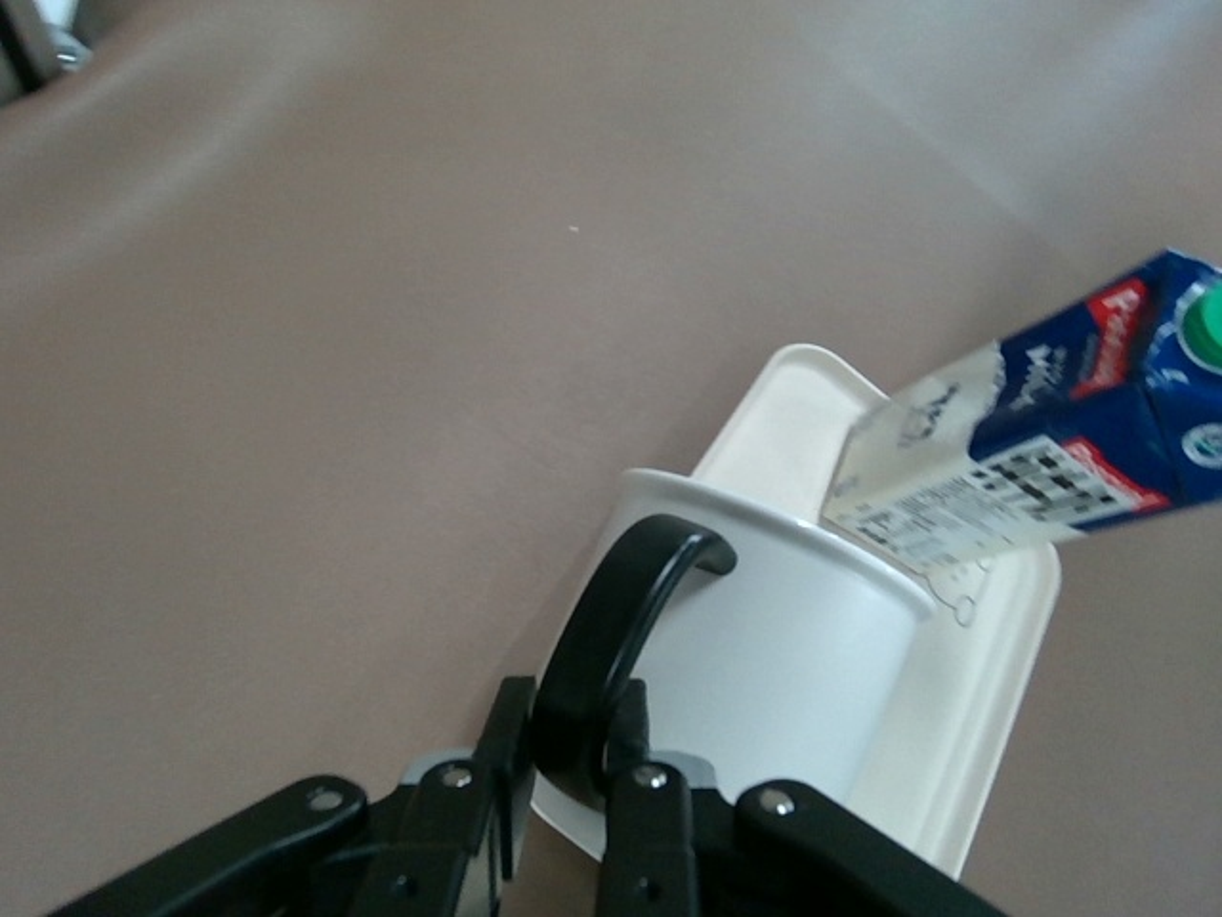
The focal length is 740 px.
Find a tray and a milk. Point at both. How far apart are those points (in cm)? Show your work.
Tray: at (993, 717), depth ≈ 40.9 cm
Milk: at (1041, 444), depth ≈ 29.1 cm
Offset in the image plane ≈ 15.4 cm
Depth offset = 40.9 - 29.1 = 11.8 cm
Straight-line distance = sqrt(offset in the image plane^2 + depth offset^2) = sqrt(15.4^2 + 11.8^2) = 19.4 cm
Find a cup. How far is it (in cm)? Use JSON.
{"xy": [783, 650], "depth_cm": 16.5}
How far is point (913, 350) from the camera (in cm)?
49.1
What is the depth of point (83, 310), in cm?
33.7
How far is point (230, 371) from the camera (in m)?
0.35
